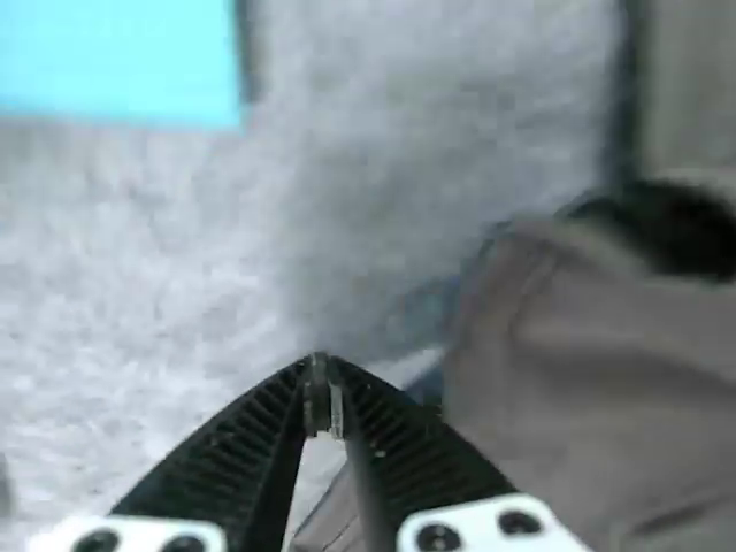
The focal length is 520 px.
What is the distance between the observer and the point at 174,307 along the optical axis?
11.2 centimetres

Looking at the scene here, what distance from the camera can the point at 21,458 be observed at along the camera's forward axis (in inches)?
5.54

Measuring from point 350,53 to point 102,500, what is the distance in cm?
14.7

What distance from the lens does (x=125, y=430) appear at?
5.36 inches

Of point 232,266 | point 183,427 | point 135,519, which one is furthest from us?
point 183,427

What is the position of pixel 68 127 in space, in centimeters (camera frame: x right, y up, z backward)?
(-4.7, 2.4, -8.6)

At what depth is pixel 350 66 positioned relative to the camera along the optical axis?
0.274 feet

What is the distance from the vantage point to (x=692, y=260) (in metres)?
0.112

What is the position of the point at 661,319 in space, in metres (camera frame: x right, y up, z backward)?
(0.071, -0.011, -0.121)

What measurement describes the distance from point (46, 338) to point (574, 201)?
0.114 meters

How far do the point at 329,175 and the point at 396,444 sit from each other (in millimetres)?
50

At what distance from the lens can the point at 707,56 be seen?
0.283 feet

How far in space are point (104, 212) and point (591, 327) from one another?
10.7cm

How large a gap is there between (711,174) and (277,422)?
0.095 meters

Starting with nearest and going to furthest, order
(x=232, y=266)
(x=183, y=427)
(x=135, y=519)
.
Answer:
(x=135, y=519) → (x=232, y=266) → (x=183, y=427)

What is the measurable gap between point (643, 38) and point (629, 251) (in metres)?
0.043

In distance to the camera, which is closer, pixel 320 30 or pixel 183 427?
pixel 320 30

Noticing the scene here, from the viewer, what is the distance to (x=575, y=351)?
12.3cm

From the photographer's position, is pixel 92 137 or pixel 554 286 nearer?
pixel 92 137

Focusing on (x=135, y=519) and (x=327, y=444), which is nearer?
(x=135, y=519)

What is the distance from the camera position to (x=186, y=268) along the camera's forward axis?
0.346 feet

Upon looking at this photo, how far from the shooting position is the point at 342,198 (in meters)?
0.098

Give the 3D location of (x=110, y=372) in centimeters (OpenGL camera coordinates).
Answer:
(-5.7, -2.4, -12.2)
